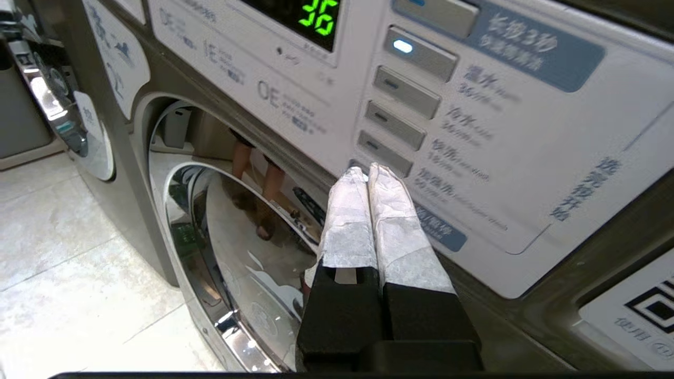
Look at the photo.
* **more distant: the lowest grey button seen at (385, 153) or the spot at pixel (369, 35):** lowest grey button seen at (385, 153)
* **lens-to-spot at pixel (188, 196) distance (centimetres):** 56.5
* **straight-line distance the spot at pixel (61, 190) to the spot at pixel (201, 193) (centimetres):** 124.4
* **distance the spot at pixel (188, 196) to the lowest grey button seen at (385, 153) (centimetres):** 48.2
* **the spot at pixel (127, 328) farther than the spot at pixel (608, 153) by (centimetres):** 92.6
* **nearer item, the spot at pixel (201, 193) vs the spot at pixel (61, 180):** spot at pixel (201, 193)
